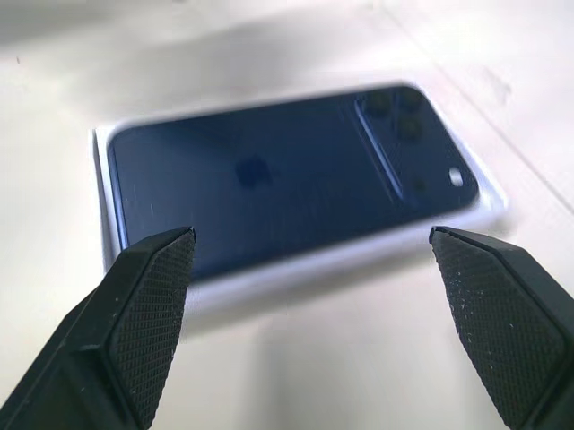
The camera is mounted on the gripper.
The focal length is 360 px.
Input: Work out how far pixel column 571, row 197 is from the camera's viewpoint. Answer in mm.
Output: 202 millimeters
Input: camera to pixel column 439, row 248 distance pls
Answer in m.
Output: 0.099 meters
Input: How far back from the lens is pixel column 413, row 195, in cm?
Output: 17.7 centimeters
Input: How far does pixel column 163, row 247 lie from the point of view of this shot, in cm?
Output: 7.9 centimeters
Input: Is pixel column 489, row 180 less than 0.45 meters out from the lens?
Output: yes
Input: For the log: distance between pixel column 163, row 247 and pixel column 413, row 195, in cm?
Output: 13.6 centimeters
